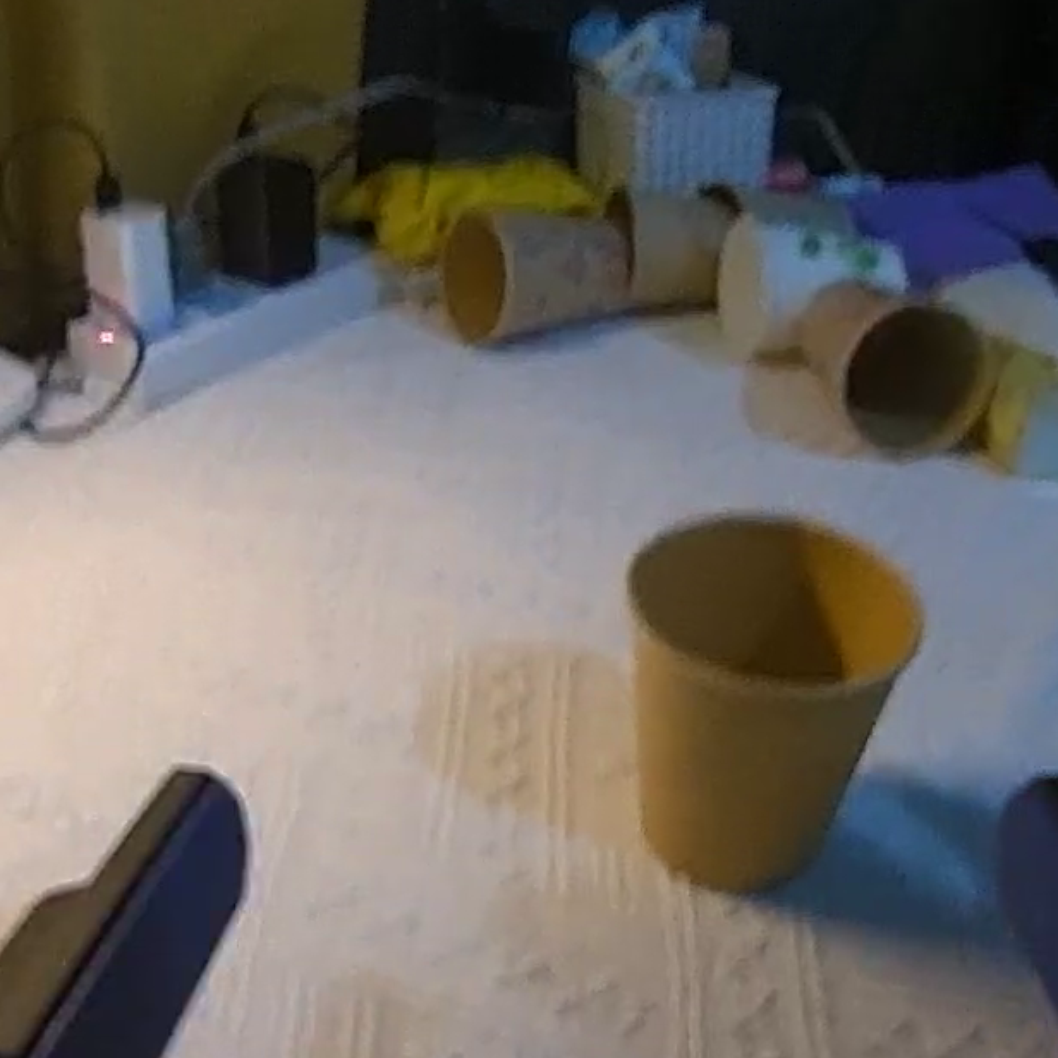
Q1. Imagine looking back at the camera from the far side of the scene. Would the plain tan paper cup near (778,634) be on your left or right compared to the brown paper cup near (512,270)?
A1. Left.

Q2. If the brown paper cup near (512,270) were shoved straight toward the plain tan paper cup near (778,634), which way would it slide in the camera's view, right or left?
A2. Right.

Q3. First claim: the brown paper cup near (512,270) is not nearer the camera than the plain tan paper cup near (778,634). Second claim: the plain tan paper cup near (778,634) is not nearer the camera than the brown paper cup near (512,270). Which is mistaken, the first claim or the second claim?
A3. The second claim.

